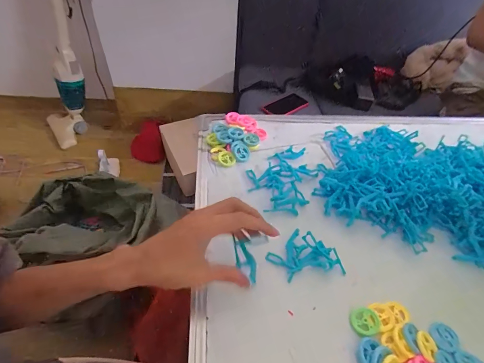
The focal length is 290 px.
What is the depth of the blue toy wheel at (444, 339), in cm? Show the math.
Endpoints: (436, 322), (454, 351)
Real size ≈ 3.7 cm
Apparent size = √((454 - 436)² + (351 - 322)²) = 34 px
Distance = focal length · real size / apparent size = 290 · 3.7 / 34 = 31.6 cm
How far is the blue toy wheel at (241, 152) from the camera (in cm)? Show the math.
Endpoints: (235, 141), (246, 160)
Real size ≈ 3.8 cm
Apparent size = √((246 - 235)² + (160 - 141)²) = 22 px
Distance = focal length · real size / apparent size = 290 · 3.8 / 22 = 50.1 cm
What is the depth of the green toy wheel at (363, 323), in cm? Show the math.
Endpoints: (349, 322), (380, 322)
Real size ≈ 3.4 cm
Apparent size = 380 - 349 = 31 px
Distance = focal length · real size / apparent size = 290 · 3.4 / 31 = 31.8 cm
